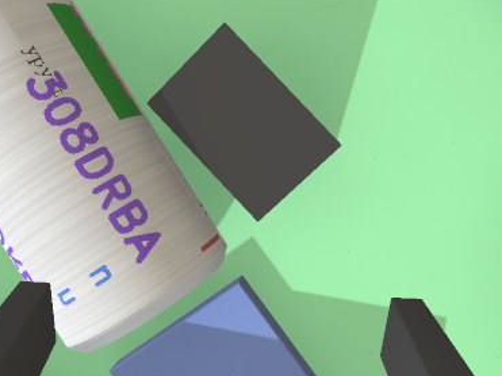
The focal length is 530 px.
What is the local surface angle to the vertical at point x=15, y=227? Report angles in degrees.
Approximately 67°
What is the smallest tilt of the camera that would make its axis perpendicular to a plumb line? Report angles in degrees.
Approximately 81°
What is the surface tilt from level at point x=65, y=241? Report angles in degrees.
Approximately 2°
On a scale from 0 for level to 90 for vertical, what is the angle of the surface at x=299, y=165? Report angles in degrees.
Approximately 0°
